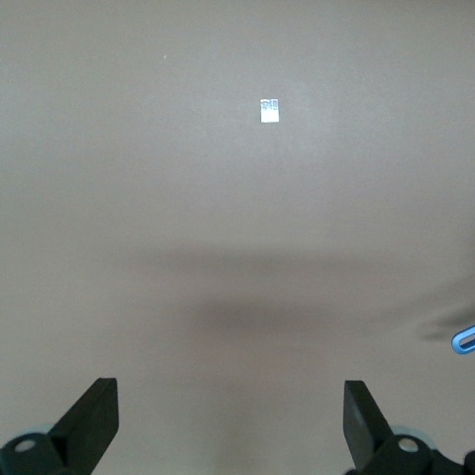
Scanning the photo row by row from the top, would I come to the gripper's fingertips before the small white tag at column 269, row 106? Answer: No
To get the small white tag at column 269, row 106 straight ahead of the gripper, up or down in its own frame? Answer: Up
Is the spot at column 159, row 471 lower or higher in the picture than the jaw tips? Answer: Lower
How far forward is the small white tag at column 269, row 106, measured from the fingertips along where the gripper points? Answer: Approximately 38.6 cm
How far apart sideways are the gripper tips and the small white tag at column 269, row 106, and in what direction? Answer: Right by 2.8 cm
